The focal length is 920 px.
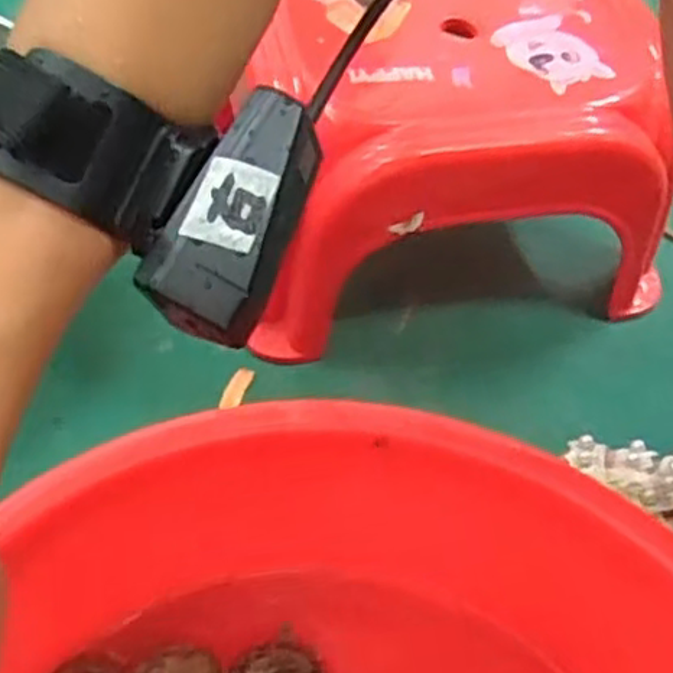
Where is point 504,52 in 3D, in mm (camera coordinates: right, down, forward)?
(96, -162, 520)

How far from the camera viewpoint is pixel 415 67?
502 millimetres

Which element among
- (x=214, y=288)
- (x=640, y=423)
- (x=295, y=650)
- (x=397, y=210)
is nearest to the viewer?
(x=214, y=288)

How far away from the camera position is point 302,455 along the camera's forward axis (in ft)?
1.292

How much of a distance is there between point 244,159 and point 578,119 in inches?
11.77

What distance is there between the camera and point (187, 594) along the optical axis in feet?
1.449

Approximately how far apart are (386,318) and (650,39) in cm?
23.9

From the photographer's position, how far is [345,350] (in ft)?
1.869

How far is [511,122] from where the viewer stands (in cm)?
49.1

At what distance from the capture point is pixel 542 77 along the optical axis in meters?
0.511

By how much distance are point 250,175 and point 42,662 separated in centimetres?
28.8

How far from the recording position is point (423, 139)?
18.72 inches

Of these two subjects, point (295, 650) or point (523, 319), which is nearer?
point (295, 650)

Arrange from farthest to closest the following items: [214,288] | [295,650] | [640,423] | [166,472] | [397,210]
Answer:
[640,423] → [397,210] → [295,650] → [166,472] → [214,288]

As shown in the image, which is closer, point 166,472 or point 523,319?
point 166,472

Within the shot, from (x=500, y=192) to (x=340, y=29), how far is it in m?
0.135

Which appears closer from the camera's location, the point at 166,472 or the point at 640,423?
the point at 166,472

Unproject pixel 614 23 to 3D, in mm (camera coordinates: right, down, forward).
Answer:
(166, -187, 547)

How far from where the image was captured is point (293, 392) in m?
0.566

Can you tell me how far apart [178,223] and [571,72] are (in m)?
0.339

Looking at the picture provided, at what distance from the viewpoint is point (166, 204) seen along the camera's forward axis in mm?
250

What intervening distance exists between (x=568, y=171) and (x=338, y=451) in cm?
21.6

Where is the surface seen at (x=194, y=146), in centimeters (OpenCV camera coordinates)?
(-4.0, -5.3, 25.2)
